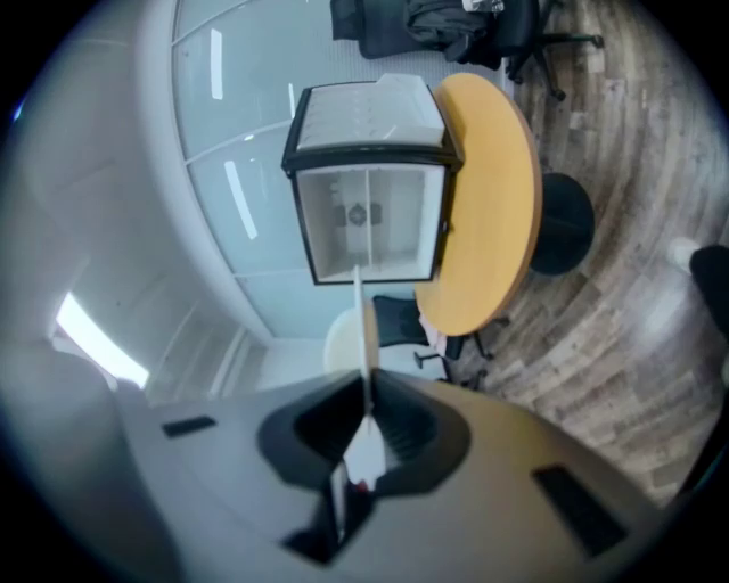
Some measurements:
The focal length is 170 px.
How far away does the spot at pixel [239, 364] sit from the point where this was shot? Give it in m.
Roughly 1.78 m.
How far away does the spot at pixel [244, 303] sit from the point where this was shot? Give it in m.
Roughly 1.69 m.
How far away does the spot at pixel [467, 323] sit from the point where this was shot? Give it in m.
Roughly 0.42 m.
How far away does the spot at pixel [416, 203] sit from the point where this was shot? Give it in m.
Roughly 0.62 m.
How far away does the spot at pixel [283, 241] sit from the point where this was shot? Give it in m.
Roughly 1.24 m.
